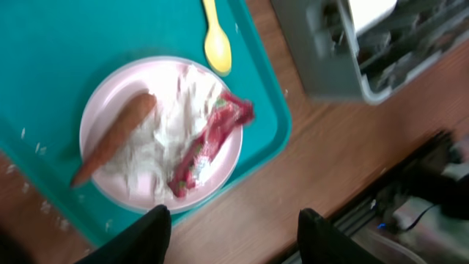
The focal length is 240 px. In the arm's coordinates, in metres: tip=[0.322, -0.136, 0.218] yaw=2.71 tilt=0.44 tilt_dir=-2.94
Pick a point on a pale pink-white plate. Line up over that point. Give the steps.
Pale pink-white plate: at (150, 74)
Going straight down, the gripper lands at: (173, 128)
Offset right in the picture: about -0.022 m
Offset up in the picture: about 0.062 m
Picture right, in the arm's axes = (cos(yaw), sin(yaw)) = (cos(2.71), sin(2.71)) = (-0.908, 0.418)
Picture up, in the arm's axes = (-sin(yaw), cos(yaw)) = (-0.418, -0.908)
Move = offset right * picture right + offset up * picture up = -0.022 * (-0.908, 0.418) + 0.062 * (-0.418, -0.908) = (-0.006, -0.065) m
Goal = tip + move = (0.322, -0.136) + (-0.006, -0.065) = (0.316, -0.201) m
Length of the move = sqrt((-0.006)^2 + (-0.065)^2) = 0.065 m
Lined up before the move (within 0.02 m)? 0.065 >= 0.02, so no
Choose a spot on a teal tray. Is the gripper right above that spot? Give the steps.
Teal tray: at (70, 39)
Going straight down, the gripper lands at: (173, 128)
Offset right in the picture: about -0.098 m
Offset up in the picture: about 0.095 m
Picture right, in the arm's axes = (cos(yaw), sin(yaw)) = (cos(2.71), sin(2.71)) = (-0.908, 0.418)
Picture up, in the arm's axes = (-sin(yaw), cos(yaw)) = (-0.418, -0.908)
Move = offset right * picture right + offset up * picture up = -0.098 * (-0.908, 0.418) + 0.095 * (-0.418, -0.908) = (0.049, -0.127) m
Goal = tip + move = (0.322, -0.136) + (0.049, -0.127) = (0.371, -0.263) m
Length of the move = sqrt(0.049^2 + (-0.127)^2) = 0.136 m
Lined up (within 0.02 m)? 0.136 >= 0.02, so no
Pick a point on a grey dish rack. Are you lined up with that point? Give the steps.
Grey dish rack: at (354, 67)
Going straight down, the gripper lands at: (173, 128)
Offset right in the picture: about 0.191 m
Offset up in the picture: about 0.074 m
Picture right, in the arm's axes = (cos(yaw), sin(yaw)) = (cos(2.71), sin(2.71)) = (-0.908, 0.418)
Picture up, in the arm's axes = (-sin(yaw), cos(yaw)) = (-0.418, -0.908)
Move = offset right * picture right + offset up * picture up = 0.191 * (-0.908, 0.418) + 0.074 * (-0.418, -0.908) = (-0.204, 0.013) m
Goal = tip + move = (0.322, -0.136) + (-0.204, 0.013) = (0.118, -0.123) m
Length of the move = sqrt((-0.204)^2 + 0.013^2) = 0.204 m
Lined up (within 0.02 m)? 0.204 >= 0.02, so no
